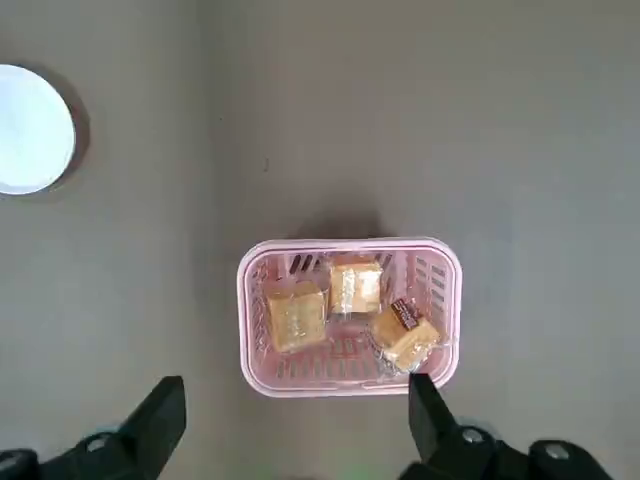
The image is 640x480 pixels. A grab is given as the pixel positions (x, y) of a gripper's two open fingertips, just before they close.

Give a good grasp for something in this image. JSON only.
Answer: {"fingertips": [[337, 228], [339, 258]]}

